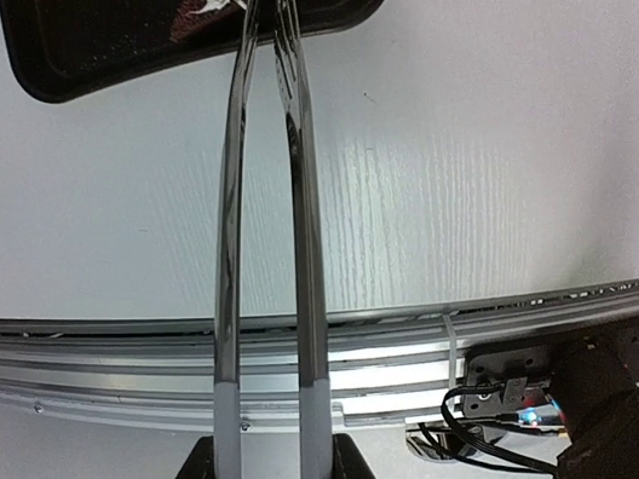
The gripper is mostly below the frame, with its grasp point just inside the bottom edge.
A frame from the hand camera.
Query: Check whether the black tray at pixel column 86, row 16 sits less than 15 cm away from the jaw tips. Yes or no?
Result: No.
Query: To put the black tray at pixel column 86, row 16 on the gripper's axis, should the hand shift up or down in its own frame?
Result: Up.
